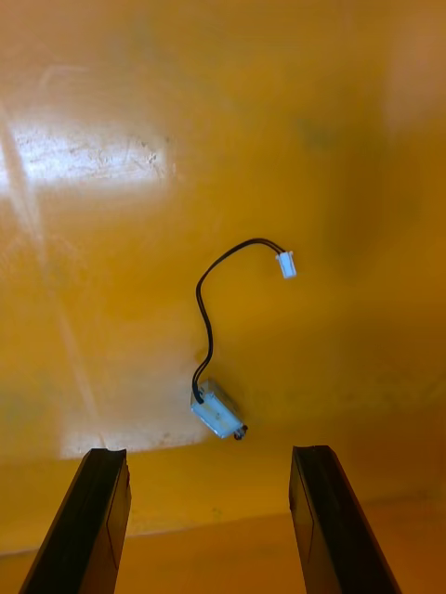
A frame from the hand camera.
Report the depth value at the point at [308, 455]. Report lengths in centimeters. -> around 9.3 centimeters
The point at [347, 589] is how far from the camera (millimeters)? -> around 62 millimeters
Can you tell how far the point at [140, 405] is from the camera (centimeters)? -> around 14.9 centimeters
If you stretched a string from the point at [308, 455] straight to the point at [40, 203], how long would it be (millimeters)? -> around 112 millimeters
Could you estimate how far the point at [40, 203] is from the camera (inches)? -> around 4.8 inches
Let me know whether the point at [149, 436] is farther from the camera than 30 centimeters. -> no
